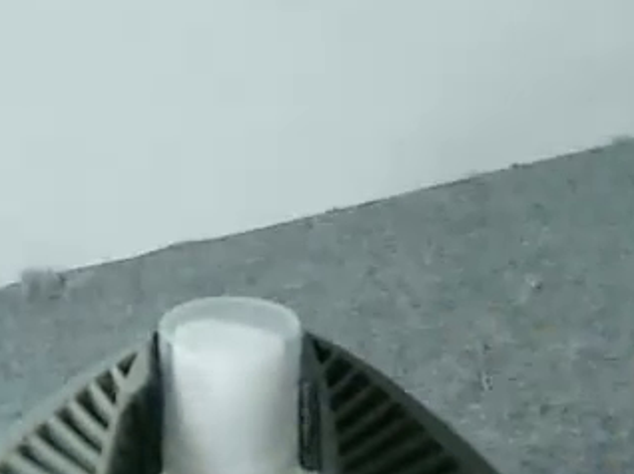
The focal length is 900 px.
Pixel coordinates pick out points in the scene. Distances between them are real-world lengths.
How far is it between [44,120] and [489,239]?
284mm

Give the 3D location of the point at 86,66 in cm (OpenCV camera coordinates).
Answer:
(-14.0, -10.4, 53.9)

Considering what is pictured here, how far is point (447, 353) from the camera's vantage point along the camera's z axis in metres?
0.459

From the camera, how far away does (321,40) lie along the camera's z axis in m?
0.535

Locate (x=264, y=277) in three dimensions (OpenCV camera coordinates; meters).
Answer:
(-0.031, 0.024, 0.532)

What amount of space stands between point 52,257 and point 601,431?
1.259ft

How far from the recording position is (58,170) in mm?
587

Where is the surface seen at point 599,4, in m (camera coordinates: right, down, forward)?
(0.165, -0.136, 0.532)

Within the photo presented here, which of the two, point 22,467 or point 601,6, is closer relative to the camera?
point 22,467

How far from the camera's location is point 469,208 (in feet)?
1.772

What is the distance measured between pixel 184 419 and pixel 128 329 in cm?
41.1

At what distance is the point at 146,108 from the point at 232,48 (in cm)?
7.0

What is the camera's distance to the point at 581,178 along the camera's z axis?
544 millimetres

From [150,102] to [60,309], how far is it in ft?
0.460

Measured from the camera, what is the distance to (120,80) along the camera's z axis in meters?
0.547

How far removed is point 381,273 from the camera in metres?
0.514

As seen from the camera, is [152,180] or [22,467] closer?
[22,467]

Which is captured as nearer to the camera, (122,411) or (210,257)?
(122,411)

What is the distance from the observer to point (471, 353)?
1.499 ft

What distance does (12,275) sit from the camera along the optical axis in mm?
622

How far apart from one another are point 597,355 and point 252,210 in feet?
0.832
